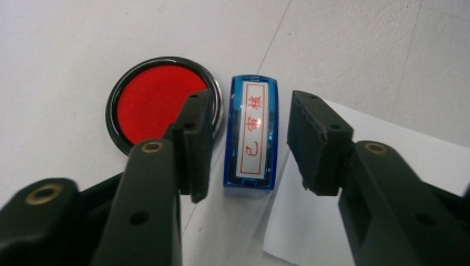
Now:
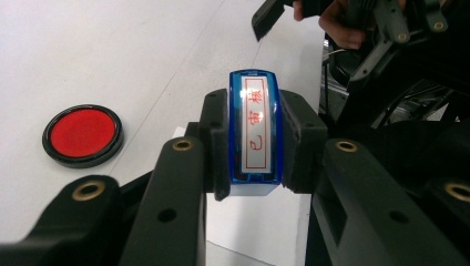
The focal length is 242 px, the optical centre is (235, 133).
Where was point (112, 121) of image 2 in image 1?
[204, 84]
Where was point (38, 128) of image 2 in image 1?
[99, 96]
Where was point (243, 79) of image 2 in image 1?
moved
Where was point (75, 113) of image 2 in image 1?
[151, 71]
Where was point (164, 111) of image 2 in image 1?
[284, 65]
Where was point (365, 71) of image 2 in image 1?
moved
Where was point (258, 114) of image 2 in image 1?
moved
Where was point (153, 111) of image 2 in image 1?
[266, 65]
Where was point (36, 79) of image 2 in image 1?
[88, 14]
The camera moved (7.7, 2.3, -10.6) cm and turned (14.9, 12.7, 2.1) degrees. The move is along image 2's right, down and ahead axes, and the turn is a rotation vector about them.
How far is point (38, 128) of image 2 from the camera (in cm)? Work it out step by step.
Same point in image 1: (99, 96)
Lens distortion: small
Corrected for the turn = (99, 96) rotated by (-14.9, -12.7, -2.1) degrees = (17, 166)
Shift in y = 166 - 128 = 38 px
Pixels from centre = 166 - 133 = 33 px
Depth = (focal length · move down - pixels from centre · move ahead) / shift = (242 · 2.3 - 33 · (-10.6)) / 38 = (556.6 - (-349.8)) / 38 = 906.4 / 38 = 23.9 cm
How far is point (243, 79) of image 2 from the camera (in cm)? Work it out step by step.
Same point in image 1: it moved, so can't triangulate
Estimated depth ≈ 10.8 cm
